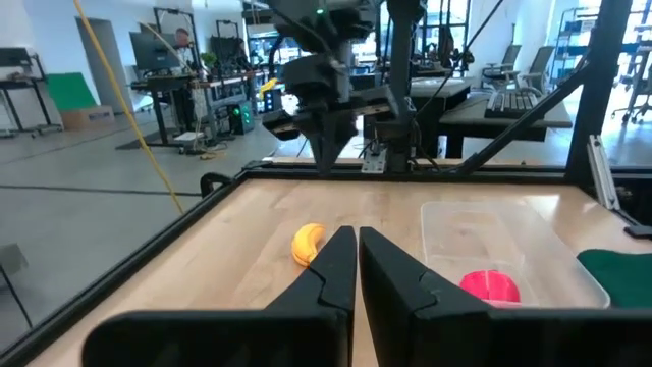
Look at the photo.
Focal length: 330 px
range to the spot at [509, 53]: 443.7 centimetres.
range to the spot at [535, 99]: 112.6 centimetres.
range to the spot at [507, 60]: 445.5 centimetres.
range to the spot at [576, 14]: 407.4 centimetres.
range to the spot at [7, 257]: 181.3 centimetres.
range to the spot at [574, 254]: 44.9 centimetres.
